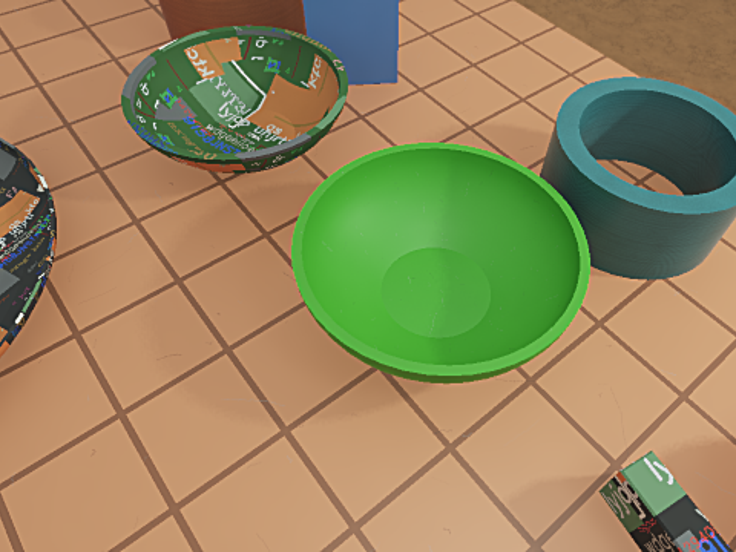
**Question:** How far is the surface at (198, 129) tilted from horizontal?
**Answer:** 38°

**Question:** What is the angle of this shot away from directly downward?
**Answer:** 36°

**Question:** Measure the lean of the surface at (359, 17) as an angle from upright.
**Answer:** 0°

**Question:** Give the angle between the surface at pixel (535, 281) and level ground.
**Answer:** 40°

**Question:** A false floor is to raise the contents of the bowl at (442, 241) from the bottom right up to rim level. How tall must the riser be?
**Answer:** 3.6 centimetres

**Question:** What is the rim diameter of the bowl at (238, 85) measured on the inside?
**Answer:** 10.4 centimetres

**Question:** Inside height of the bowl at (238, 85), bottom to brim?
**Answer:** 3.3 centimetres

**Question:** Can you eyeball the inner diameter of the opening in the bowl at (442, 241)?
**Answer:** 11.6 centimetres

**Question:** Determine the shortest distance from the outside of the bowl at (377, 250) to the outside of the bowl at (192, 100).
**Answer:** 2.6 centimetres

